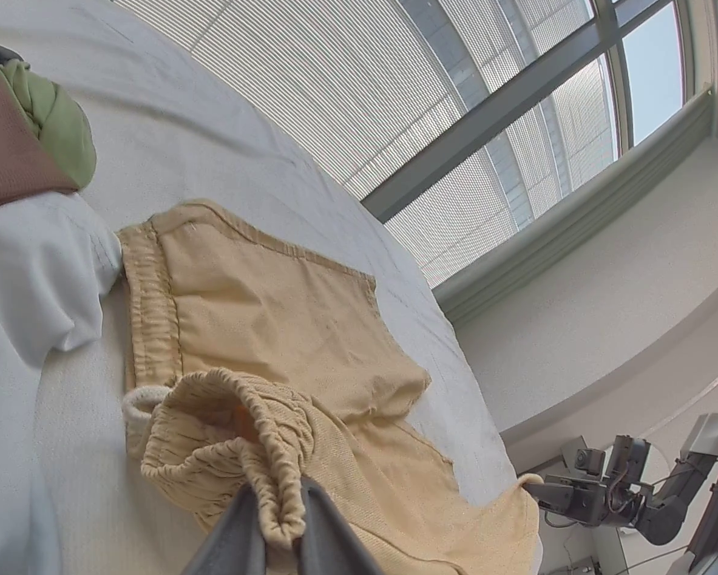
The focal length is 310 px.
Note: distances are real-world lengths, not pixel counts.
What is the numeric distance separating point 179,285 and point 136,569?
0.537ft

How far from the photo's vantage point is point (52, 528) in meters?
0.06

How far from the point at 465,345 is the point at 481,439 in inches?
56.04

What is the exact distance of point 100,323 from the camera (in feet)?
0.43

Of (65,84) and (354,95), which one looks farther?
(354,95)

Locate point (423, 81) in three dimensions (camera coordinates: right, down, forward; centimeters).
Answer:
(30.2, -85.1, 122.5)

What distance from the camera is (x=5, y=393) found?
0.208 feet

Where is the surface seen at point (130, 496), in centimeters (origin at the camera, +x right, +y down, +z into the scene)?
(-10.5, 10.2, 10.4)

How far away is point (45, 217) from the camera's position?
0.10 m

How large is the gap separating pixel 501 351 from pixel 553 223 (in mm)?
827

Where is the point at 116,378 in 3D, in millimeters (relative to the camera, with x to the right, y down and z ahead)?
(-131, 49, 134)

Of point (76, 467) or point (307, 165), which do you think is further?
point (307, 165)

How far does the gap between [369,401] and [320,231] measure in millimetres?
371

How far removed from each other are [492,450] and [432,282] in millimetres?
1322

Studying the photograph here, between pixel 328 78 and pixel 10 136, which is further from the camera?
pixel 328 78

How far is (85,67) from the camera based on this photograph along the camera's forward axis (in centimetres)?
26.0

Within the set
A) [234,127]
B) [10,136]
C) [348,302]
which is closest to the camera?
[10,136]

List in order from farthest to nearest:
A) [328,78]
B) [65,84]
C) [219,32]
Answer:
[328,78]
[219,32]
[65,84]

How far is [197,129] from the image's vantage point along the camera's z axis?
41.2 centimetres

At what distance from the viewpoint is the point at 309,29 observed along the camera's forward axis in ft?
3.10

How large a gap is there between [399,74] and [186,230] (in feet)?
4.28

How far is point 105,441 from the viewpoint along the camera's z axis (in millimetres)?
110

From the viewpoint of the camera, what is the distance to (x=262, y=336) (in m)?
0.22
